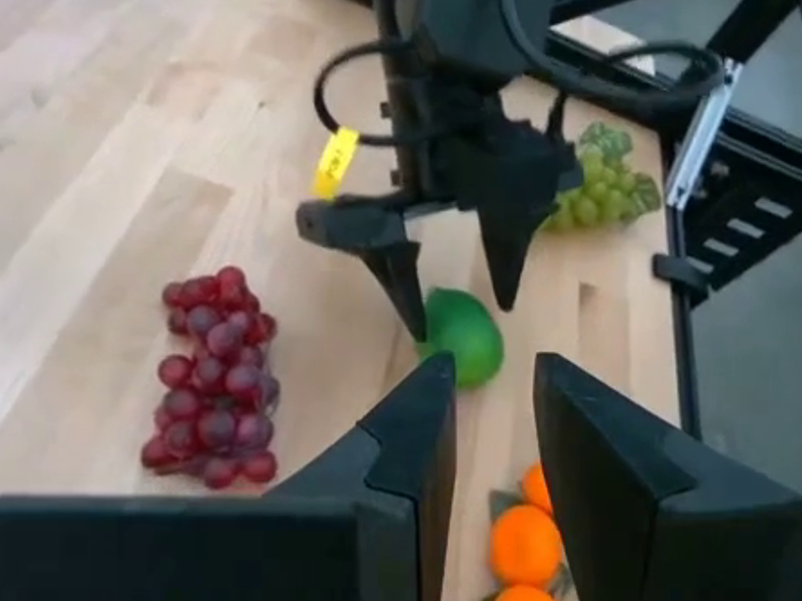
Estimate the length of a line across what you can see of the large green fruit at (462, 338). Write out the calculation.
True size ≈ 5.0 cm
Edge pixels: (457, 370), (471, 295)
Apparent size = √((471 − 457)² + (370 − 295)²) = 76 px
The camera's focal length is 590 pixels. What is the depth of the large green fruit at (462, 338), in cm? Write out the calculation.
Distance = focal length × true size / apparent size = 590 × 5.0 / 76 = 38.8 cm
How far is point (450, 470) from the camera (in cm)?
9.1
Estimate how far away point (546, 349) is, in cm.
44.2
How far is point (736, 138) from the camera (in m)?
0.68
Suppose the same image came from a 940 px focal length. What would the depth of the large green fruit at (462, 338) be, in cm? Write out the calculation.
Distance = focal length × true size / apparent size = 940 × 5.0 / 76 = 61.8 cm
